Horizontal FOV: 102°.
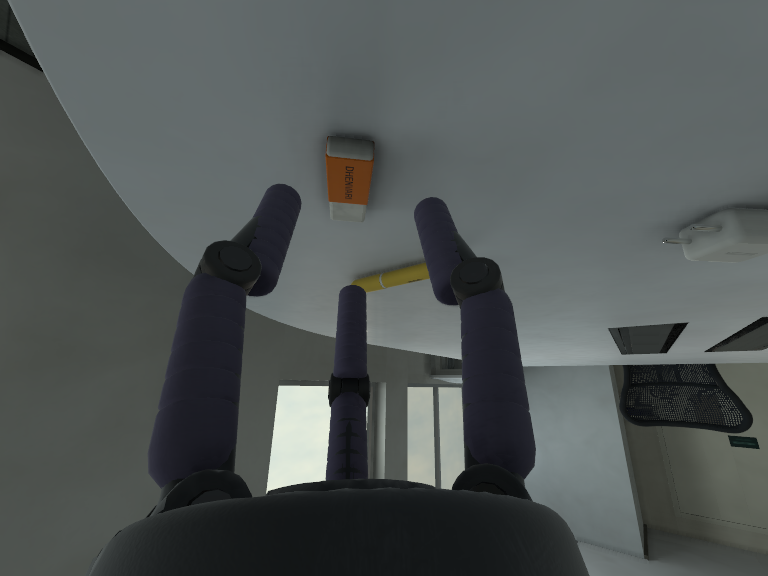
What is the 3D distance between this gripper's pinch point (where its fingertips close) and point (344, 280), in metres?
0.227

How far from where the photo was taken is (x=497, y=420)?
0.061 metres

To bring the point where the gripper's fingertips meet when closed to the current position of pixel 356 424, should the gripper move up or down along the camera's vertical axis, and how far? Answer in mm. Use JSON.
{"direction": "down", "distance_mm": 63}

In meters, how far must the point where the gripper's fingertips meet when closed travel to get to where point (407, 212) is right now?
0.094

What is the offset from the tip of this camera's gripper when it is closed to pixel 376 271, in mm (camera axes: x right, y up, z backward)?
(4, 4, -194)

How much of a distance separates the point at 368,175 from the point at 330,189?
0.080ft

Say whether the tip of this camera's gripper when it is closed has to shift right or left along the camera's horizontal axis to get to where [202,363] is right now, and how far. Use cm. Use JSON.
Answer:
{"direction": "left", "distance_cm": 2.4}

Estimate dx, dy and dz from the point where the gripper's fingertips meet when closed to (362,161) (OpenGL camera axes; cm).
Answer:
(0.1, 4.6, -1.7)

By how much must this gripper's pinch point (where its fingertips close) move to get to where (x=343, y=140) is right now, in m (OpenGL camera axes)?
(-0.007, 0.055, -0.017)

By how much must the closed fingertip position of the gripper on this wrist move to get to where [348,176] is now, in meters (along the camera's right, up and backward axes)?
(-0.006, 0.043, -0.028)

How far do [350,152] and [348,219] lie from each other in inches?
2.29

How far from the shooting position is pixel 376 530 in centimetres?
3.2

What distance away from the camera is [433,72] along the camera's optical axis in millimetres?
116

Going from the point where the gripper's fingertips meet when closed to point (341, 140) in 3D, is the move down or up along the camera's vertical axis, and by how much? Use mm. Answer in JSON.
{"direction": "up", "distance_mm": 55}

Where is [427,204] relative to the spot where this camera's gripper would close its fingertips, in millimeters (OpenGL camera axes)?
(28, 19, 9)

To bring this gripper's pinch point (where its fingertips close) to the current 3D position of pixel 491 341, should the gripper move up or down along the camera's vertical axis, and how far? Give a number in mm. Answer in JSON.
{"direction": "down", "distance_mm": 26}

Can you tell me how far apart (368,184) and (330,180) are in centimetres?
2.0

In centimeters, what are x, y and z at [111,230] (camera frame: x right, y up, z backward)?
(-113.0, 23.8, -128.9)

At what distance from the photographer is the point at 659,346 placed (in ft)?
2.718

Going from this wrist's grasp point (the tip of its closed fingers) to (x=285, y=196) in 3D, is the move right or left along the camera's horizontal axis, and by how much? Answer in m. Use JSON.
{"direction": "left", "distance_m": 0.024}
